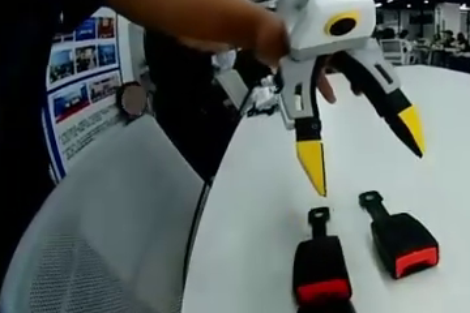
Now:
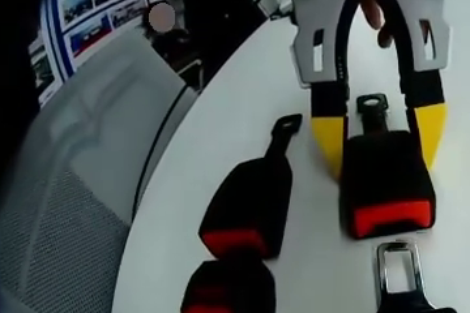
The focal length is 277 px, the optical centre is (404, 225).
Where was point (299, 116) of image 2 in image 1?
[326, 209]
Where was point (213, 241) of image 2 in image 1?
[307, 292]
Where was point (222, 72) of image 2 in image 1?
[223, 167]
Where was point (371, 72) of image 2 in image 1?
[364, 170]
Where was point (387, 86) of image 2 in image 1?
[380, 181]
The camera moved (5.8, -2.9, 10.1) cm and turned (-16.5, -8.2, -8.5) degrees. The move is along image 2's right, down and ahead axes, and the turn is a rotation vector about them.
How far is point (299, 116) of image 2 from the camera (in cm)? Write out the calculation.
Match in image 1: (326, 209)
Lens distortion: too large to triangulate
Depth ≈ 23.1 cm
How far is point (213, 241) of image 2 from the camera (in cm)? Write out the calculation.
Match in image 1: (307, 292)
Lens distortion: too large to triangulate
Depth ≈ 13.3 cm
